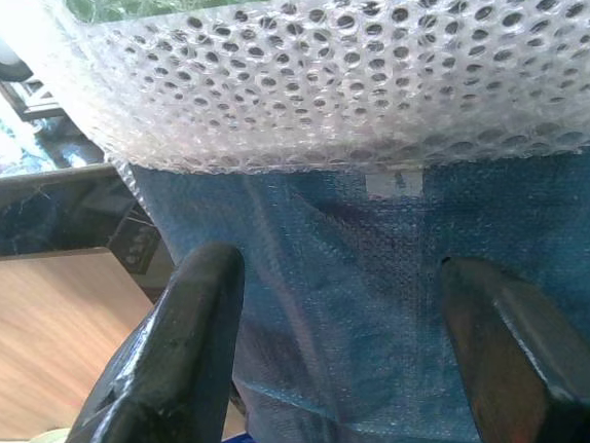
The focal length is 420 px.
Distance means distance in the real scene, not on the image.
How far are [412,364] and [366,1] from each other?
0.211 meters

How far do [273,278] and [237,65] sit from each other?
13.0 centimetres

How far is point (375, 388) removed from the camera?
27.7cm

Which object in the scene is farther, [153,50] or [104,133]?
[104,133]

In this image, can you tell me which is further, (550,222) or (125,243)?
(125,243)

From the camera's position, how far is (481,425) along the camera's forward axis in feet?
0.260

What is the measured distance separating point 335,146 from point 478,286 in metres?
0.093

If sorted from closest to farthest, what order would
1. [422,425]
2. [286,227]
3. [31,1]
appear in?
[31,1] → [286,227] → [422,425]

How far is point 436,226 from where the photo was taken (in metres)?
0.187

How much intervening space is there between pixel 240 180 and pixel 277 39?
77mm

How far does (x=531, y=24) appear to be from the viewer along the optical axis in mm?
114

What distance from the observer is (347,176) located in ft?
0.571

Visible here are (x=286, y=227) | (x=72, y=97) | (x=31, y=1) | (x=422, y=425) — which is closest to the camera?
(x=31, y=1)

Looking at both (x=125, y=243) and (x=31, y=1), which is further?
(x=125, y=243)

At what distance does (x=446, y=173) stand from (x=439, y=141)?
0.064 ft

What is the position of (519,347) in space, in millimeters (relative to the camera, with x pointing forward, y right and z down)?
(63, 35, 20)

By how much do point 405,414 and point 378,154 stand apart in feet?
0.686

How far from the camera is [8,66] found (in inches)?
10.98

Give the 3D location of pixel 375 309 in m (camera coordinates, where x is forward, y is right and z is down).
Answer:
(0.231, 0.045, 0.049)

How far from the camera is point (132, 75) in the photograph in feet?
0.496

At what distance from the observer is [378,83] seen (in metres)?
0.135

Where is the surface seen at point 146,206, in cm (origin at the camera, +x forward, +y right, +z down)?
(24.8, -8.7, -0.9)

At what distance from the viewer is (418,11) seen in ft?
0.380
